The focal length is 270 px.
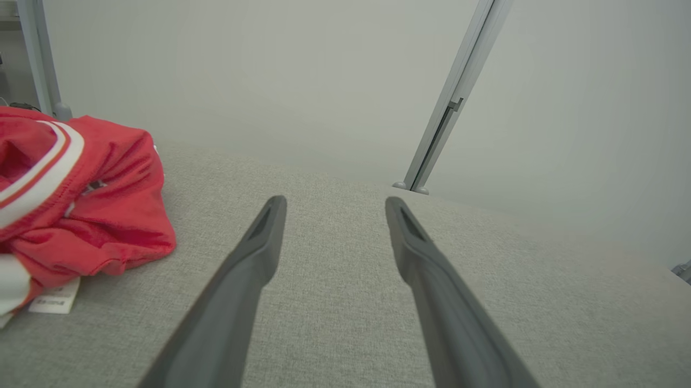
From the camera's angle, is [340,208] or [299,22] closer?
[340,208]

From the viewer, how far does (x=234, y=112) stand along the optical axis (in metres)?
0.70

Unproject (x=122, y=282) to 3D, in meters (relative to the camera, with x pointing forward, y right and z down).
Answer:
(0.195, -0.169, 0.073)

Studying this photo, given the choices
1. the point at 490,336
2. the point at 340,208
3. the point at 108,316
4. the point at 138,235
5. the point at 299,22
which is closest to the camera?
the point at 490,336

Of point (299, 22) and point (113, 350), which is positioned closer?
point (113, 350)

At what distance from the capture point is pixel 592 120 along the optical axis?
2.168 feet

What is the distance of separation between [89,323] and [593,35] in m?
0.94

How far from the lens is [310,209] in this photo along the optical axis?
328mm

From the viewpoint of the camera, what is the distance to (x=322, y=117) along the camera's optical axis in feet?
2.27

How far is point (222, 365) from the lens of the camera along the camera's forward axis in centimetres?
5.3

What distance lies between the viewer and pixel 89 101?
0.70 m

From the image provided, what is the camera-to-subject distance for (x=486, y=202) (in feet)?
2.61

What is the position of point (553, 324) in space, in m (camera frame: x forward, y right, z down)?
(0.258, 0.211, 0.140)

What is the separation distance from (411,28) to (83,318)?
69.3 cm

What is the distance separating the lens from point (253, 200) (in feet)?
1.04

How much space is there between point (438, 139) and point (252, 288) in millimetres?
723

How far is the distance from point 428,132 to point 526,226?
348 millimetres

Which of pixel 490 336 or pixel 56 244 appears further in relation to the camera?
pixel 56 244

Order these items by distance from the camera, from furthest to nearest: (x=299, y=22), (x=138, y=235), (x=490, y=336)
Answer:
(x=299, y=22), (x=138, y=235), (x=490, y=336)

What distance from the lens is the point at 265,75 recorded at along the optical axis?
0.65 m

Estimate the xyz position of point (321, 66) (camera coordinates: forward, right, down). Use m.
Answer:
(0.634, -0.055, -0.291)

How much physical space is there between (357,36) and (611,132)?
28.17 inches

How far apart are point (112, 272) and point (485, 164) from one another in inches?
31.53
